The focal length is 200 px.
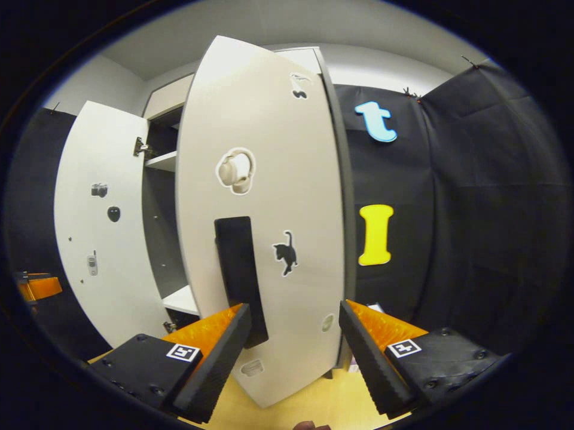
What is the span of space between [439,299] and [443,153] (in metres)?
0.86

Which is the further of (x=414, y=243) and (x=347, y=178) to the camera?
(x=414, y=243)

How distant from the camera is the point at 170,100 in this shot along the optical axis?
35.4 centimetres

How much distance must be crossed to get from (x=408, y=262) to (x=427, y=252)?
0.14 m

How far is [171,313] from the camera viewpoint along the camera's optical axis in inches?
16.58

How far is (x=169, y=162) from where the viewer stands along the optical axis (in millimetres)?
440

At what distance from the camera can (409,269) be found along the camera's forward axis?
0.80 meters

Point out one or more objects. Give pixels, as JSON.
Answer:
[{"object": "black handle", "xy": [237, 268]}]

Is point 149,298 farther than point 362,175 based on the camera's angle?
No

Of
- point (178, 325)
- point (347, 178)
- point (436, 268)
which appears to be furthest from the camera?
point (436, 268)

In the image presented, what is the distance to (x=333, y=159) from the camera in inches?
12.16

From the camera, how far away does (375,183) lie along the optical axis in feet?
2.60

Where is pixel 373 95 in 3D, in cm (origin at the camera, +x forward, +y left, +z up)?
(78.7, -47.6, 76.2)

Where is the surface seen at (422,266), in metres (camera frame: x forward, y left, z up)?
(0.791, -0.713, -0.304)

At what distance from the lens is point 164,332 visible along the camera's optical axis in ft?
1.17

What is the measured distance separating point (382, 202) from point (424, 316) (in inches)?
31.84

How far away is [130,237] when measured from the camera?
34.2cm

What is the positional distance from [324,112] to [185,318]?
0.74m
